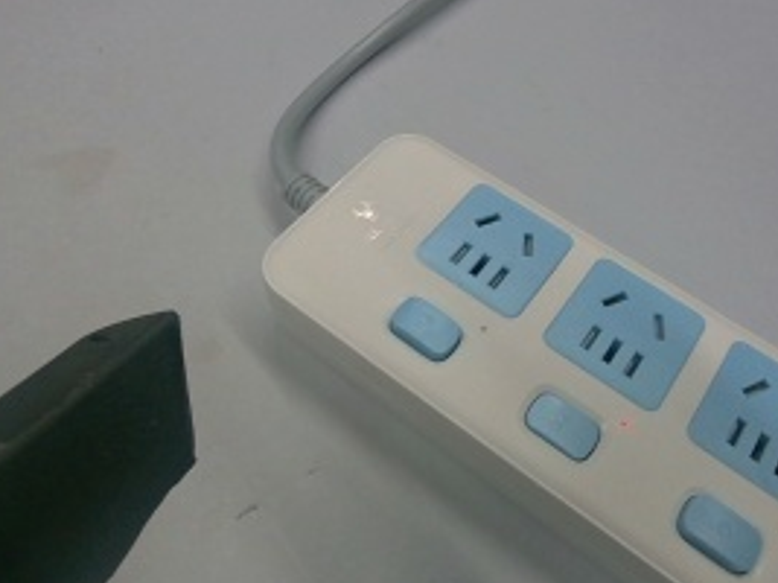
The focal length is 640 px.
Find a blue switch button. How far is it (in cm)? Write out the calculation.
Position in the image: (712, 529)
Edge pixels: (706, 553), (736, 513)
Apparent size = sqrt((736 - 706)^2 + (553 - 513)^2) = 50 px
Physical size: about 1.2 cm
Depth = focal length * physical size / apparent size = 640 * 1.2 / 50 = 15.4 cm
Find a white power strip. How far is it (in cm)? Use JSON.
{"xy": [610, 400], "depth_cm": 15.8}
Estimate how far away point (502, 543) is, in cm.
16.8
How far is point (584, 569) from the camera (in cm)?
16.6
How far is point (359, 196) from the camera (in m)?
0.185
